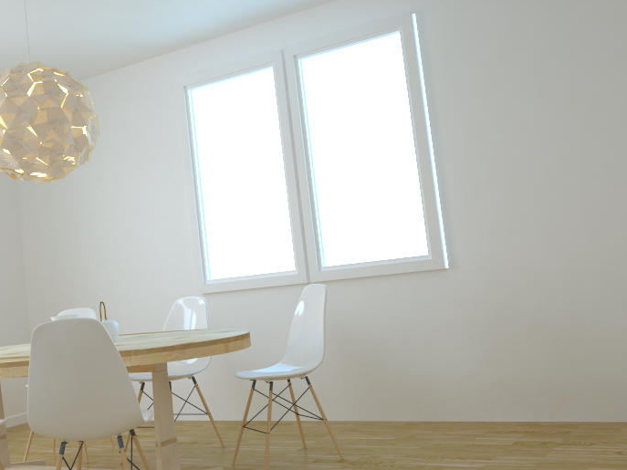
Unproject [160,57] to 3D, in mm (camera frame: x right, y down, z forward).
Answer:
(-1155, -1340, 5990)

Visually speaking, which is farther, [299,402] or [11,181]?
[11,181]

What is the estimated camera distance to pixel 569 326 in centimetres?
451

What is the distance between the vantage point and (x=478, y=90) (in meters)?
4.74

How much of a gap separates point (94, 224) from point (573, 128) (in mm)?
3730

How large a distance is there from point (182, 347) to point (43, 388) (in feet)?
2.12

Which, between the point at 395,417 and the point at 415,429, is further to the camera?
the point at 395,417

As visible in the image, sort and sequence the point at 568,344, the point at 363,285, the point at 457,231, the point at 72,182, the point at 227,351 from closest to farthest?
the point at 227,351
the point at 568,344
the point at 457,231
the point at 363,285
the point at 72,182

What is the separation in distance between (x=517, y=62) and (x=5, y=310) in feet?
14.7

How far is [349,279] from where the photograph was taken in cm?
521

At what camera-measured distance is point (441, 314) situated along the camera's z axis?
4895 mm

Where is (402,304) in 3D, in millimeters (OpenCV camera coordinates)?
(549, 424, 5022)

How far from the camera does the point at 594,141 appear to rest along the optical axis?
14.5ft

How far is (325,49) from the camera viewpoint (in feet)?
17.2

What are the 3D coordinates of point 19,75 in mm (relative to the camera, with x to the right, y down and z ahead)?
(-1473, -800, 3965)

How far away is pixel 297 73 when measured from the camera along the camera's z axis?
5.34 metres

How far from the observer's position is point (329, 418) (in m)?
5.31

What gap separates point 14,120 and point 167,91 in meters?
2.17

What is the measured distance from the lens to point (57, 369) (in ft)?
9.72

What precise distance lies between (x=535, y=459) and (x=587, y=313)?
1.00 metres

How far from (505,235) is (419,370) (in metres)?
0.98

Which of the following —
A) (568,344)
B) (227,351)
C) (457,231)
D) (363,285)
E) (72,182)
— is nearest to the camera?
(227,351)

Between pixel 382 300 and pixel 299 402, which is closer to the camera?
pixel 382 300
